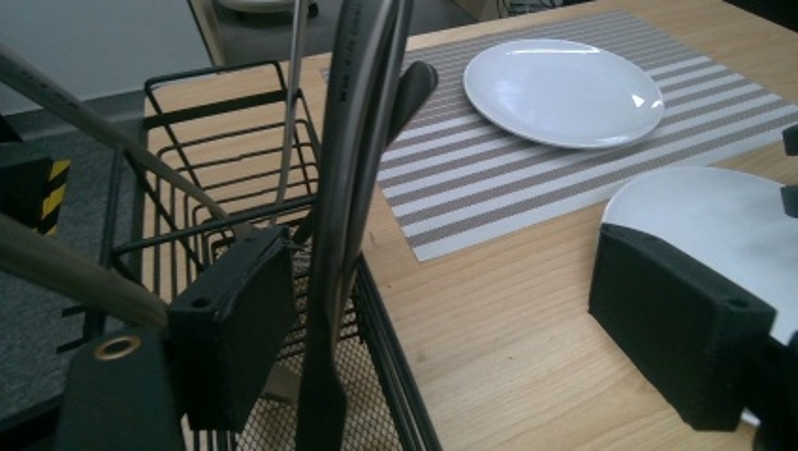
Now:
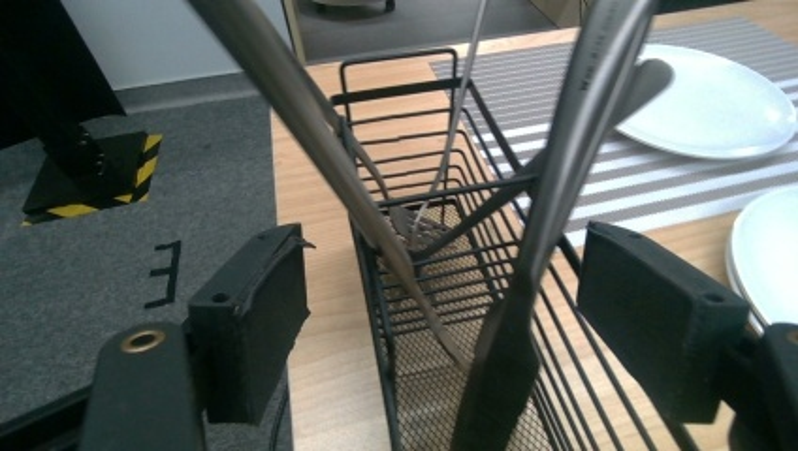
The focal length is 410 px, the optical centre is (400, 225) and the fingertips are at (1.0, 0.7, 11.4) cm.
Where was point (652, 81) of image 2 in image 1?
[419, 85]
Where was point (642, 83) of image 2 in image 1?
[412, 87]
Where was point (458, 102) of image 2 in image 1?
[288, 115]
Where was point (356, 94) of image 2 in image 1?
[177, 114]
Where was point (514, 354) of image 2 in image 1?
[323, 394]
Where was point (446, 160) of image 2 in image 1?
[284, 179]
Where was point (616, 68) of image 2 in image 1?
[378, 74]
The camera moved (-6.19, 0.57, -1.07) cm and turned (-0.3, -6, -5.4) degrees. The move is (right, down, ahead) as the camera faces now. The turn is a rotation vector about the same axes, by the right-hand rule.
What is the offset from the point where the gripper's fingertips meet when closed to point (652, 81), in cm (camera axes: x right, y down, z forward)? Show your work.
Same point in image 1: (419, 85)
Lens distortion: small
Corrected for the turn = (419, 85) rotated by (0.3, 6, 5.4) degrees = (476, 85)
Parallax in x = 476 - 652 = -176 px
Pixels from centre = 476 - 400 = 76 px
Depth = (focal length * move right - pixels from centre * move ahead) / parallax = (410 * (-6.19) - 76 * (-1.07)) / (-176) = (-2537.9 - (-81.32)) / (-176) = -2456.58 / (-176) = 14.0 cm
Right of the camera = (x - centre x) * depth / focal length = (652 - 400) * 14.0 / 410 = 8.6 cm
Down from the camera = (y - centre y) * depth / focal length = (81 - 225) * 14.0 / 410 = -4.9 cm
Offset = (right, down, depth) - fingertips = (8.6, -4.9, 14.0) - (1.0, 0.7, 11.4) = (7.6, -5.6, 2.6) cm
Between the fingers? no
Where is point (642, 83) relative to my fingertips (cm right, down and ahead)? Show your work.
Same point in image 1: (412, 87)
Lens distortion: small
Corrected for the turn = (412, 87) rotated by (0.3, 6, 5.4) degrees = (469, 87)
Parallax in x = 469 - 642 = -173 px
Pixels from centre = 469 - 400 = 69 px
Depth = (focal length * move right - pixels from centre * move ahead) / parallax = (410 * (-6.19) - 69 * (-1.07)) / (-173) = (-2537.9 - (-73.83)) / (-173) = -2464.07 / (-173) = 14.2 cm
Right of the camera ≈ 8.5 cm
Down from the camera ≈ -5.0 cm
Offset = (right, down, depth) - fingertips = (8.5, -5.0, 14.2) - (1.0, 0.7, 11.4) = (7.5, -5.7, 2.8) cm
Between the fingers? no
